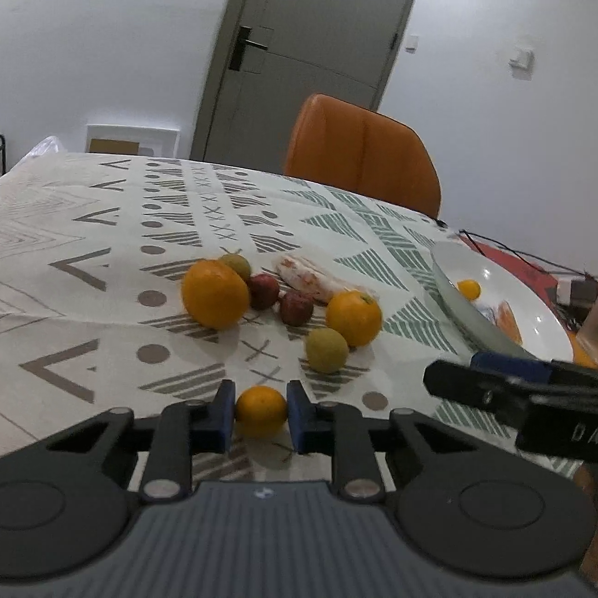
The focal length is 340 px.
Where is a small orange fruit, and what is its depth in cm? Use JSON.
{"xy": [261, 410], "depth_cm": 12.6}
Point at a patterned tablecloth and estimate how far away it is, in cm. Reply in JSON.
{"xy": [37, 258], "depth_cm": 20.6}
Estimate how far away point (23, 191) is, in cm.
28.5
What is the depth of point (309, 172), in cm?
67.4
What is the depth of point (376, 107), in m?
1.514
